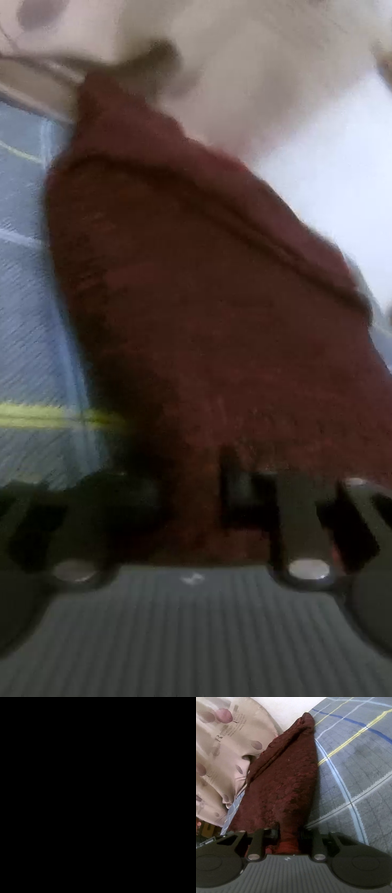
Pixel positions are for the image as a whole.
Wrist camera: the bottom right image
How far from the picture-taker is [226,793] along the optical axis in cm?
70.1

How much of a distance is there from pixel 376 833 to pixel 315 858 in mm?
71

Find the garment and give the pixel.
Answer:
(285, 781)

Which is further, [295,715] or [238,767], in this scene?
[238,767]

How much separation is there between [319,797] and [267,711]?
0.55 meters

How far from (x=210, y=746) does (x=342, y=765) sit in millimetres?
795

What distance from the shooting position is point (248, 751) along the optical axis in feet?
1.85

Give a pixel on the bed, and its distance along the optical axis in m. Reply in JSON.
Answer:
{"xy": [364, 772], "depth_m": 0.120}

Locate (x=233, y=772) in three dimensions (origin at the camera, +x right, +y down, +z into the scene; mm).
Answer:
(-436, -169, 713)

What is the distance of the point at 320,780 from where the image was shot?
174 millimetres

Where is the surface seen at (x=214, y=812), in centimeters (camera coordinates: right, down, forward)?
(-98.1, 21.1, 112.8)

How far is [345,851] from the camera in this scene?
0.193 ft

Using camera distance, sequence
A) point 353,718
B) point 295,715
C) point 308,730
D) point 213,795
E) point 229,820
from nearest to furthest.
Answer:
point 353,718 → point 308,730 → point 295,715 → point 229,820 → point 213,795

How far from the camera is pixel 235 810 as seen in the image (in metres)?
0.61

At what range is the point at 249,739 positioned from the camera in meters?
0.55

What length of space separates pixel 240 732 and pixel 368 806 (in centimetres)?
66.4

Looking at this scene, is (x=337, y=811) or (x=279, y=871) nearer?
(x=279, y=871)

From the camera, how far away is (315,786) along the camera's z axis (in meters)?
0.17

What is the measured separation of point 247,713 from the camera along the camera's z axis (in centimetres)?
42.6

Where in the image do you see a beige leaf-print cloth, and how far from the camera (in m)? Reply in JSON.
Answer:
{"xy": [205, 750], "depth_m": 0.551}
